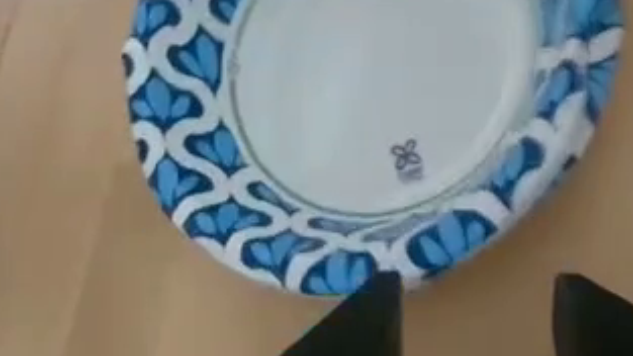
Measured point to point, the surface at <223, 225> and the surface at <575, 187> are 5.1 inches apart.
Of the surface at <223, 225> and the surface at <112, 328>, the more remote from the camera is the surface at <112, 328>.
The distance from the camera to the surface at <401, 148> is 10.1 inches.
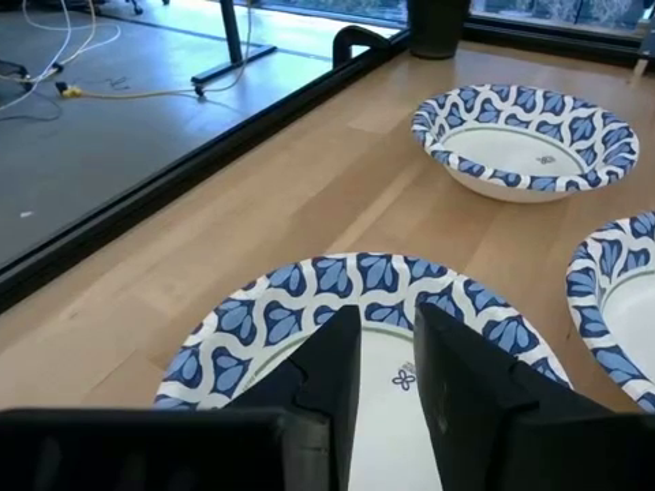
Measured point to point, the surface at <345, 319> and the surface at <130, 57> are 122.4 inches apart.
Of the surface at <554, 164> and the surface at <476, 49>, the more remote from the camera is the surface at <476, 49>.
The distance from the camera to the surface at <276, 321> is 9.4 inches.
